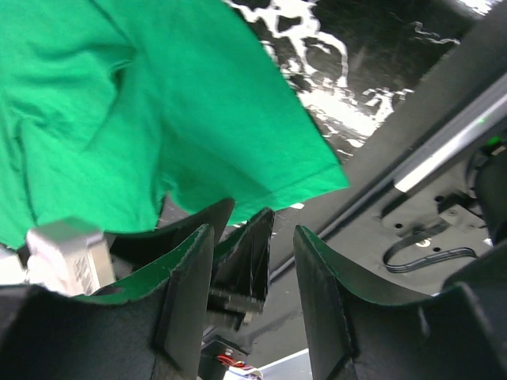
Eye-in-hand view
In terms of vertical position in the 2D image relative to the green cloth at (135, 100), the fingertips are further down.
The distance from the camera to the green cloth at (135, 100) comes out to 26 centimetres.
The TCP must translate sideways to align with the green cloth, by 10 centimetres to the left.
